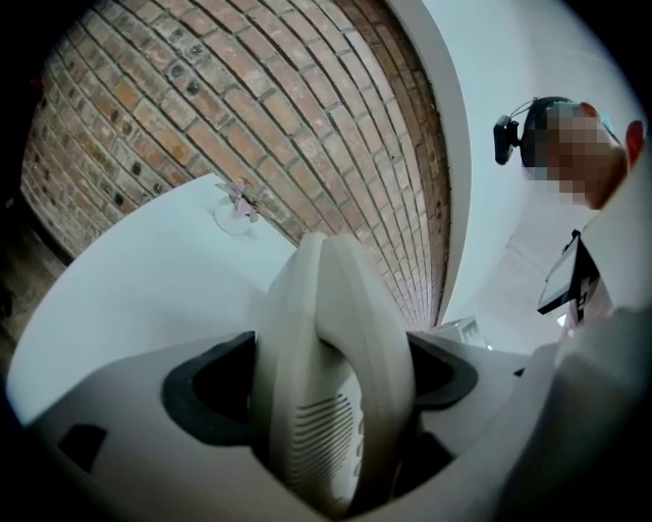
Please report the distance between the lens and the surface at x=223, y=134. Round it.

~0.25m

Could you tell me how far apart the surface at x=444, y=190 and the surface at x=382, y=140 really are? Round it.

~0.43m

The surface at x=412, y=295 further away than the surface at x=444, y=190? True or false?

true

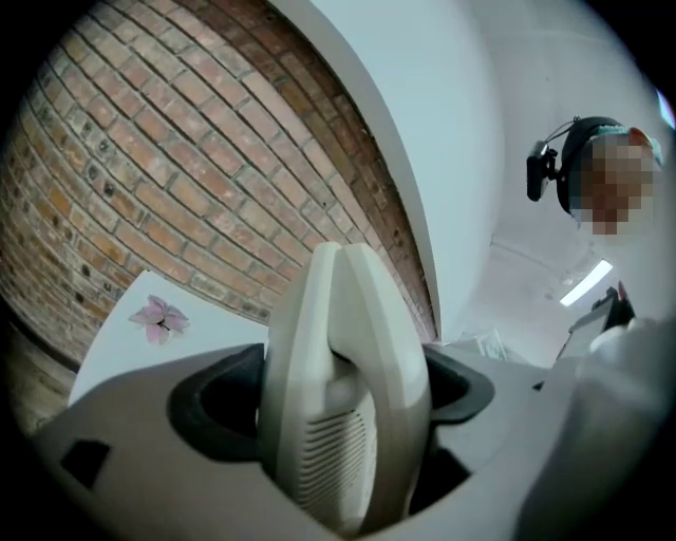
Please report the distance between the lens and the surface at x=466, y=290. Round it.

~1.73m

Could you tell me how far apart the surface at x=242, y=259 and the surface at x=427, y=306 really are? Round it.

~1.57m

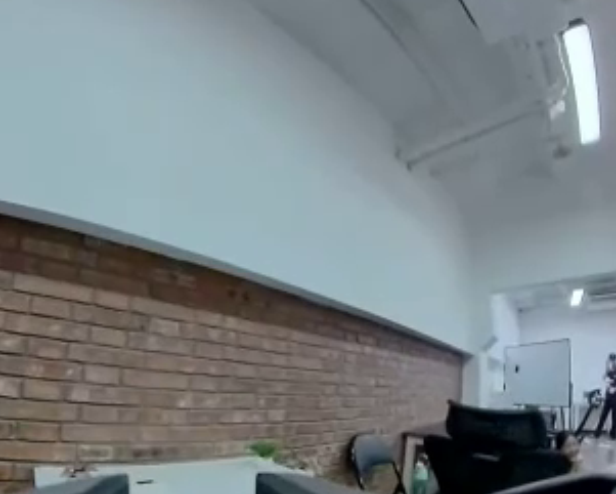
Please report the distance between the lens and the surface at x=150, y=247. Round it.

~0.84m

Could you tell me how far apart the surface at x=150, y=247 and the surface at x=326, y=308 really are? Round it.

~0.96m

